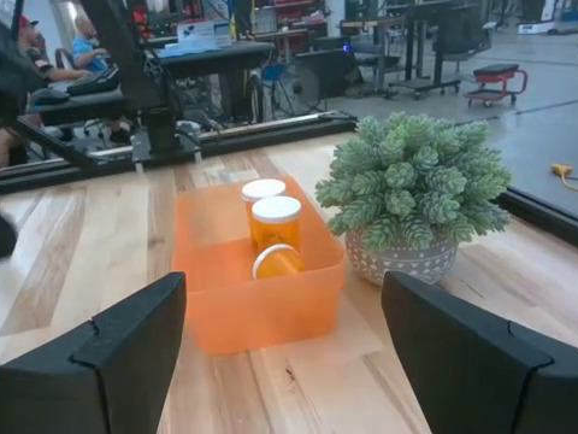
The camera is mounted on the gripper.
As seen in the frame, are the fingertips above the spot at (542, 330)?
yes

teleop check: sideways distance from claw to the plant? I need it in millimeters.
117 mm right

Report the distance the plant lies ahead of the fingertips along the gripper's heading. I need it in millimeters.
187 mm

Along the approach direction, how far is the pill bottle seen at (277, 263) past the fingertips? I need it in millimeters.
192 mm

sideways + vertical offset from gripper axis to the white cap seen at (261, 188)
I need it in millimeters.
3 mm right, 54 mm down

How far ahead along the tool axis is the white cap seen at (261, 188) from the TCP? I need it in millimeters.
285 mm

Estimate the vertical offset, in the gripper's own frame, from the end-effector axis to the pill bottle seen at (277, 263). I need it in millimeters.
91 mm down

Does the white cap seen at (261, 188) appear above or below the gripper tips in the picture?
above

